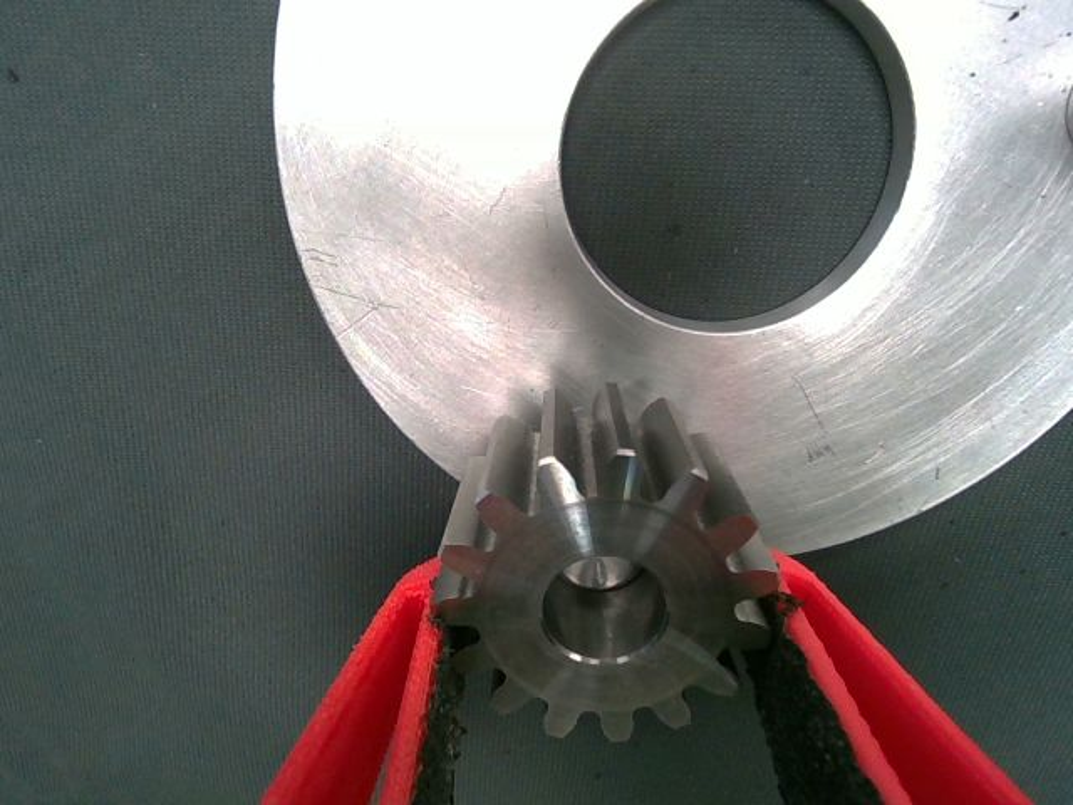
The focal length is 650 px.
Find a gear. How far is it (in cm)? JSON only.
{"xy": [575, 624], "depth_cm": 8.2}
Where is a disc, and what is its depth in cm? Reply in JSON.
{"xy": [855, 403], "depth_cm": 10.7}
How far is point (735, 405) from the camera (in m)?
0.108
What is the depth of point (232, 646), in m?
0.139
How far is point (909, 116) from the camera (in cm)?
9.3
